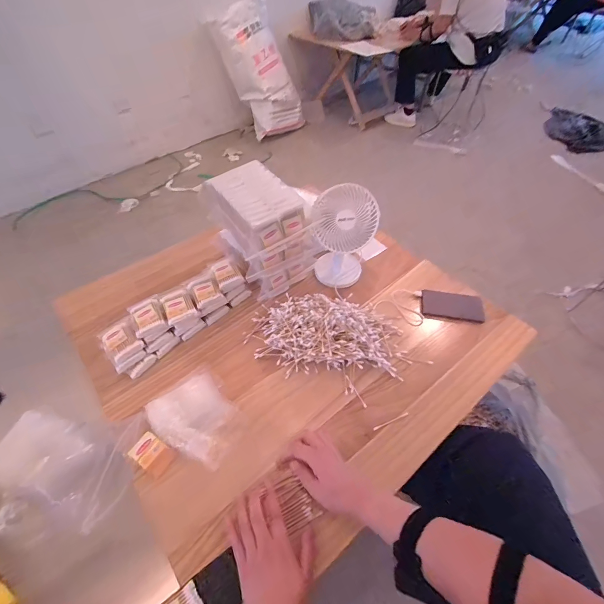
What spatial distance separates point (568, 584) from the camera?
0.944ft

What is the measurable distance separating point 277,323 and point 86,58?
224.7cm

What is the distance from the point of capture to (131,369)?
0.630 metres

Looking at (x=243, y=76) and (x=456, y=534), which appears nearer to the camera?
(x=456, y=534)

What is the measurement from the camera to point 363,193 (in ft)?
2.210

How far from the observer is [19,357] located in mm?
804

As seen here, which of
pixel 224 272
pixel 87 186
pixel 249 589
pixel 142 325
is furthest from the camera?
pixel 87 186

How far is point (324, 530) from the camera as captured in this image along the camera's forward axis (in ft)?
1.549

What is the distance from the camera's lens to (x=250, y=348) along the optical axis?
0.666 m

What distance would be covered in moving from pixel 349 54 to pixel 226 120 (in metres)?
0.940

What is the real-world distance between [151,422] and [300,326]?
0.313 metres

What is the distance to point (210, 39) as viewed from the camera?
1988 millimetres

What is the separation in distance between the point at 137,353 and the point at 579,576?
2.476ft

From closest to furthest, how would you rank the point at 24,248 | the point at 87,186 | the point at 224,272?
the point at 224,272, the point at 24,248, the point at 87,186

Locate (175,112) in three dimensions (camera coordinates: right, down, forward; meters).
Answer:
(-0.879, -1.319, 2.241)

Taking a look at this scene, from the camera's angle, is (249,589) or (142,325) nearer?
(249,589)

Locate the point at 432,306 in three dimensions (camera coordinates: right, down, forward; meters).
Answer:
(0.294, 0.011, 0.725)

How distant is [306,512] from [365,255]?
0.632m

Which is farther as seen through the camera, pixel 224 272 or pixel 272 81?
pixel 272 81

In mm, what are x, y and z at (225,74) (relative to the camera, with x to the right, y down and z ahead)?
(-503, -1504, 2126)

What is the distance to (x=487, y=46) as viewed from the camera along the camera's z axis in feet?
6.834

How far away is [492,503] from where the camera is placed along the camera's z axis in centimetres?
49.1

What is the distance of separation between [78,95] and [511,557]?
2644mm
